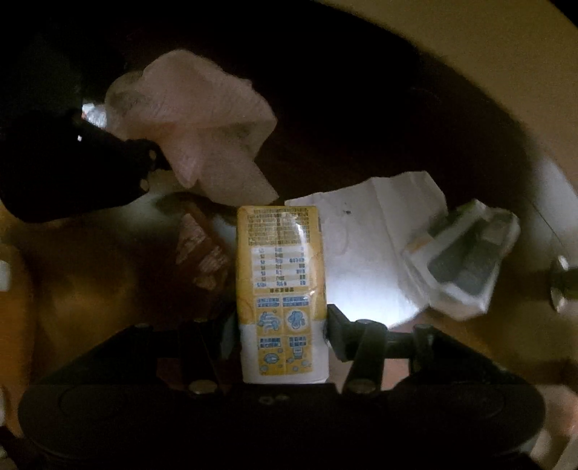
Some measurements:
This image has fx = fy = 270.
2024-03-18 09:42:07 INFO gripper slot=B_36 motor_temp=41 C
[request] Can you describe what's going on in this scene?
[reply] A black gripper has its two jaws on either side of an upright yellow and white packet or container covered in printed text and small pictures. Behind it, pale crumpled pieces of paper or wrapping lie about in a dim, brownish space. A shiny, curved surface catches the light on the right.
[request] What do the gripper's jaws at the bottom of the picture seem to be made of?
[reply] Black plastic or rubber
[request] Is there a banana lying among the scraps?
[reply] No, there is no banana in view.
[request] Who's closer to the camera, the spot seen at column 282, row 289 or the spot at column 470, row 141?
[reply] The spot seen at column 282, row 289 is closest.
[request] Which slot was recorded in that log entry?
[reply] The log entry recorded slot B_36.
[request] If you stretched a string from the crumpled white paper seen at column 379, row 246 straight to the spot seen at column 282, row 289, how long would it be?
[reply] My estimate is 5.2 inches.
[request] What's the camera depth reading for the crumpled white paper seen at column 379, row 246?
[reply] Approximately 8.7 inches.
